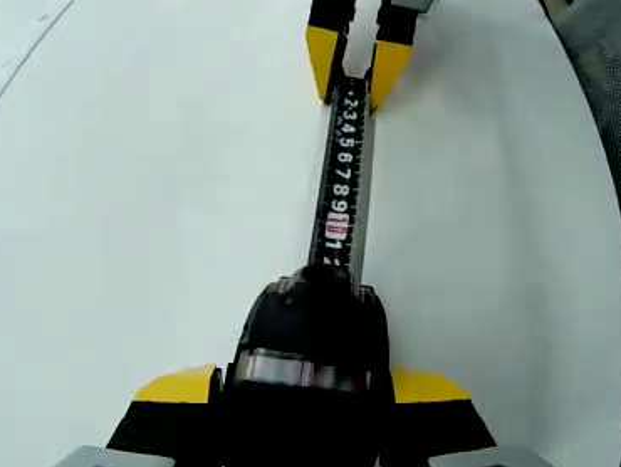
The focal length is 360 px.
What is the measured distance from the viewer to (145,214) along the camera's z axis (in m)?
0.197

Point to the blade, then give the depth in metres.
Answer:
(341, 183), 0.192 metres

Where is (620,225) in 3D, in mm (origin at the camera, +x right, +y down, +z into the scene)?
(210, 1, 176)

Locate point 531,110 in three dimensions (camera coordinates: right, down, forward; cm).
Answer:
(16.1, -8.6, 21.3)

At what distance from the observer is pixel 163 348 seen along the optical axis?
0.552 ft

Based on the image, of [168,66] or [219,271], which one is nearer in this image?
[219,271]

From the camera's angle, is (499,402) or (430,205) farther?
(430,205)

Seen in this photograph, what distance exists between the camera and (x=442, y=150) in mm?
203

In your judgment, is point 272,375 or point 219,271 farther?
point 219,271

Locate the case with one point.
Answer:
[306, 385]

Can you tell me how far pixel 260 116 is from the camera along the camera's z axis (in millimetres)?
219

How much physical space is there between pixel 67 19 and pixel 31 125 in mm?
185

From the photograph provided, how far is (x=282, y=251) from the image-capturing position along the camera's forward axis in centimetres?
18.5

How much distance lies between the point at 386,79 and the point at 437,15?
13.2 centimetres

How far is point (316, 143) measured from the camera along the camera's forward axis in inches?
8.21

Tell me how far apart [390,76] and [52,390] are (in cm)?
27.9

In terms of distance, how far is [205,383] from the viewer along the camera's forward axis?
3.58 inches

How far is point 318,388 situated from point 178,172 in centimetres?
16.8

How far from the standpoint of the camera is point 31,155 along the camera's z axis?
224 millimetres
